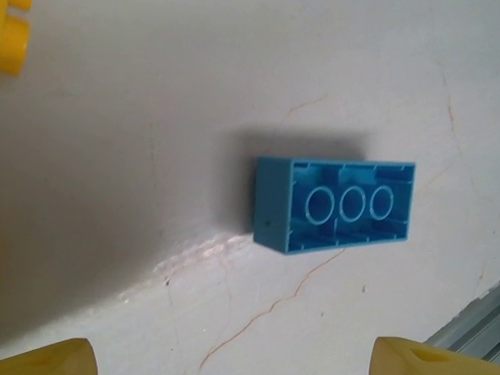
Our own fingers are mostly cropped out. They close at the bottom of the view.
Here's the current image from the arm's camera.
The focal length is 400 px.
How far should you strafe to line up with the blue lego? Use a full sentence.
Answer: The left-right offset of the blue lego with respect to the end effector is 3.7 centimetres right.
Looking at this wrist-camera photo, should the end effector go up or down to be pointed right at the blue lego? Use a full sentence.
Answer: Going by the hand-eye camera, the hand must shift toward the blue lego up.
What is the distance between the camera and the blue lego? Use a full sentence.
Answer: The blue lego has a depth from the camera of 14.1 centimetres.
